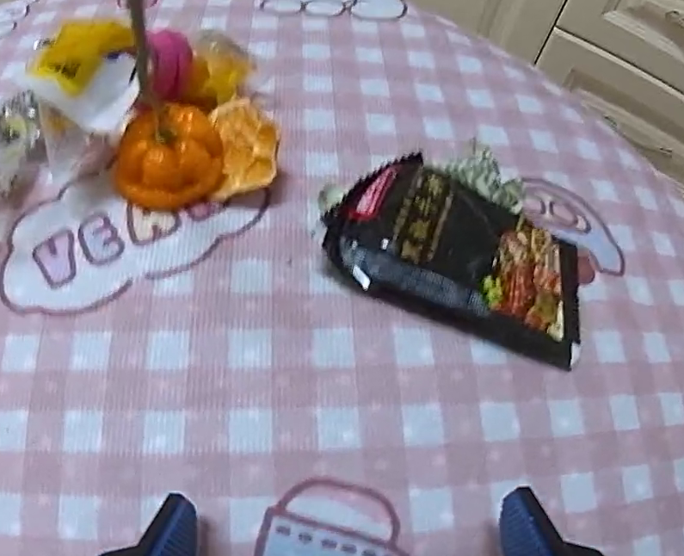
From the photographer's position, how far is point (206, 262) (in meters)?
0.162

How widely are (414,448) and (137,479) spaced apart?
0.251 ft

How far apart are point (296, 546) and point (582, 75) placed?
78.1 centimetres

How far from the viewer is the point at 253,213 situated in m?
0.175

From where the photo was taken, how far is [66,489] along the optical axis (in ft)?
0.394

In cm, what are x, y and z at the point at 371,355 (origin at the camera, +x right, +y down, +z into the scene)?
(0.9, 2.3, 15.3)

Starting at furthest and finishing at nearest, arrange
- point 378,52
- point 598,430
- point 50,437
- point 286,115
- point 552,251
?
1. point 378,52
2. point 286,115
3. point 552,251
4. point 598,430
5. point 50,437

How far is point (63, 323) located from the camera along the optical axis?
145mm

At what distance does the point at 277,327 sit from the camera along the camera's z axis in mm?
154

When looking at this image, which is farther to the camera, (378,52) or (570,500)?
(378,52)

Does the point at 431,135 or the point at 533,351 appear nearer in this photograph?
the point at 533,351

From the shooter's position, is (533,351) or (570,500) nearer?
(570,500)

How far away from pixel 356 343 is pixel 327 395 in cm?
1.8

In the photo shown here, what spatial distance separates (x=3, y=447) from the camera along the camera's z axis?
122 millimetres

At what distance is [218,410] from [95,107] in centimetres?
10.1

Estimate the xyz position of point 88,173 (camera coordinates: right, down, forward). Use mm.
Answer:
(-92, -41, 176)

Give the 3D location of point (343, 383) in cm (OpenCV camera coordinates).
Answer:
(0.0, 3.0, 14.7)

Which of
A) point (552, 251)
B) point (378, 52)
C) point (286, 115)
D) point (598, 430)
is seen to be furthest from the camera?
point (378, 52)

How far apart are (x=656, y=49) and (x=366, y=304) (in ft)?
2.346

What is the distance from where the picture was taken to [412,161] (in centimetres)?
16.9

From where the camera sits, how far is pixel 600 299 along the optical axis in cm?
17.7

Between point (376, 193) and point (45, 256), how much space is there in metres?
0.109

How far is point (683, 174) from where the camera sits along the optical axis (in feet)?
2.471
